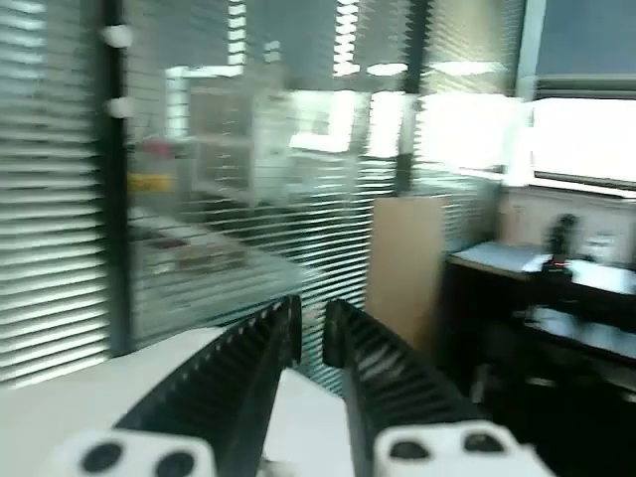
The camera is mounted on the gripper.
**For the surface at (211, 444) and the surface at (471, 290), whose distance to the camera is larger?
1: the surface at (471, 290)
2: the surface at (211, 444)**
1: the surface at (471, 290)

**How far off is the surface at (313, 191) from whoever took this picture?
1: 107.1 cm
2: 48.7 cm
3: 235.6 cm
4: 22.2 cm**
1: 107.1 cm

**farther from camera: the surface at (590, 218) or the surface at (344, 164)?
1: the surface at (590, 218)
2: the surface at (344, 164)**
1: the surface at (590, 218)

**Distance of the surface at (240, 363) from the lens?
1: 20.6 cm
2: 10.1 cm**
2: 10.1 cm

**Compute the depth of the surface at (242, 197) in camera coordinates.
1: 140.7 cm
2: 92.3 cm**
2: 92.3 cm

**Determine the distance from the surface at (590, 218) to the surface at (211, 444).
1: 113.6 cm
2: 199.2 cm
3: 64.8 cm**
2: 199.2 cm

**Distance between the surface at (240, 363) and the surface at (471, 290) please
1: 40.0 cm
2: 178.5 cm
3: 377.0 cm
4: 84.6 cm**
2: 178.5 cm

